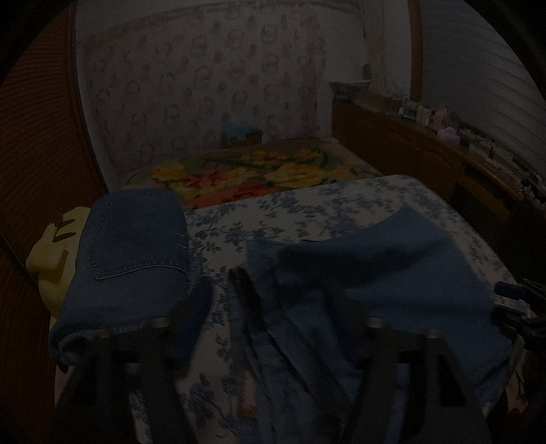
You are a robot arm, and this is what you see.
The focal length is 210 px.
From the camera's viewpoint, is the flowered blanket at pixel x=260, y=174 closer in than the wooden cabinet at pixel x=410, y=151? yes
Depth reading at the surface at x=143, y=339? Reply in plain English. From the lens, the surface at x=143, y=339 is about 2.5 in away.
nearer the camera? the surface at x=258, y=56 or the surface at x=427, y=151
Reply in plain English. Checking the surface at x=258, y=56 against the surface at x=427, y=151, the one with less depth is the surface at x=427, y=151.
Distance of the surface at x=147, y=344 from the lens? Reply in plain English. The depth at the surface at x=147, y=344 is 2.4 in.
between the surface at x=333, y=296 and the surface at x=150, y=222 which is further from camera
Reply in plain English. From the camera's viewpoint, the farther of the surface at x=333, y=296 and the surface at x=150, y=222 is the surface at x=150, y=222.
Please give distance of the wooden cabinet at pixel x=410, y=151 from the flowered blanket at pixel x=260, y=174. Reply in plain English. distance from the wooden cabinet at pixel x=410, y=151 to the flowered blanket at pixel x=260, y=174 is roughly 42.9 in
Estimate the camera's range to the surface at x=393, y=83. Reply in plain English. From where the picture was taken, the surface at x=393, y=83 is about 51.6 in away.
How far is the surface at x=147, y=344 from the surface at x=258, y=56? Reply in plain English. The estimated distance from the surface at x=258, y=56 to the surface at x=147, y=344 is 80.6 in.
